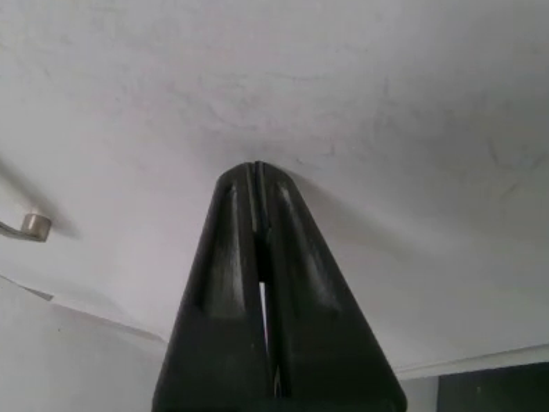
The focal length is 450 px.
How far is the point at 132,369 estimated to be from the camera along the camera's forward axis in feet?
2.989

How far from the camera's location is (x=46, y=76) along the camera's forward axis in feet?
0.490

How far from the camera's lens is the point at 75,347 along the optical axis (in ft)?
3.061

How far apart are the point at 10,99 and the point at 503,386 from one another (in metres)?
0.774

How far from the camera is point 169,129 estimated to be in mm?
162

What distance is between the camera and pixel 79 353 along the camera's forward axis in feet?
3.038

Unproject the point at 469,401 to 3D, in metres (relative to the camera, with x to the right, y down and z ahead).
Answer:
(0.330, 0.335, 0.819)

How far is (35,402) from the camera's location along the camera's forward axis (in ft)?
2.906

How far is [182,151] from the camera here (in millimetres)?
172

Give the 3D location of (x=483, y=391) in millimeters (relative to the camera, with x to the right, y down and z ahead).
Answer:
(335, 301, 778)

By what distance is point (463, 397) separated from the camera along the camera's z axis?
2.741 feet

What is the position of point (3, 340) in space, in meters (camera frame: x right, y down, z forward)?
(-0.598, 0.298, 0.938)

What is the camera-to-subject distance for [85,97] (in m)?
0.156
